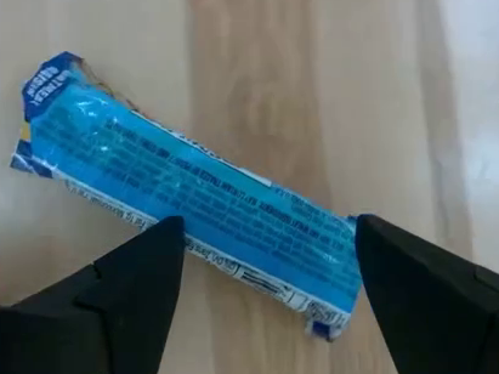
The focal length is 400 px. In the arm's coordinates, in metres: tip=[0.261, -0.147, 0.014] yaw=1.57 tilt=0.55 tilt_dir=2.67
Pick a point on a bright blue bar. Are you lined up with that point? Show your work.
Bright blue bar: at (192, 230)
Going straight down, the gripper lands at: (267, 235)
Gap right in the picture ≈ -0.022 m
Gap up in the picture ≈ 0.002 m
Picture right, in the arm's axes = (cos(yaw), sin(yaw)) = (cos(1.57), sin(1.57)) = (0.001, 1.000)
Picture up, in the arm's axes = (-sin(yaw), cos(yaw)) = (-1.000, 0.001)
Move = gap right × picture right + gap up × picture up = -0.022 × (0.001, 1.000) + 0.002 × (-1.000, 0.001) = (-0.002, -0.022) m
Goal = tip + move = (0.261, -0.147) + (-0.002, -0.022) = (0.259, -0.169) m
Distance to move = √((-0.002)² + (-0.022)²) = 0.022 m
Lined up (within 0.02 m)? 0.022 ≥ 0.02, so no
